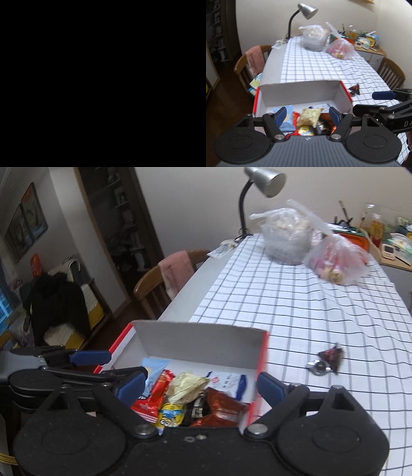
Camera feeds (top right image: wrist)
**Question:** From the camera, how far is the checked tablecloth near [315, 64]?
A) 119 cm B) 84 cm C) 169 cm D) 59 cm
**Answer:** D)

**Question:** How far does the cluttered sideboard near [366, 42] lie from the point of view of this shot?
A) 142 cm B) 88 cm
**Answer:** B)

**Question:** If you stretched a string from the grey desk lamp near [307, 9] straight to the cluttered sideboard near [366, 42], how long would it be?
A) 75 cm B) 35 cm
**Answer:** A)

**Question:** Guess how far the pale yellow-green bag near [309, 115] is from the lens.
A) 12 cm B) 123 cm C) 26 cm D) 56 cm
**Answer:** C)

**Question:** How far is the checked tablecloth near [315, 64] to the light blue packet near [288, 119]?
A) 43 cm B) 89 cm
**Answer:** A)

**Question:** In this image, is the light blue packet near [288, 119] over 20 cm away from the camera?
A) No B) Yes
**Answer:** B)

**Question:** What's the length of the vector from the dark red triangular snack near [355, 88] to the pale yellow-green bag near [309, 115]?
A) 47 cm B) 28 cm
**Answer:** B)

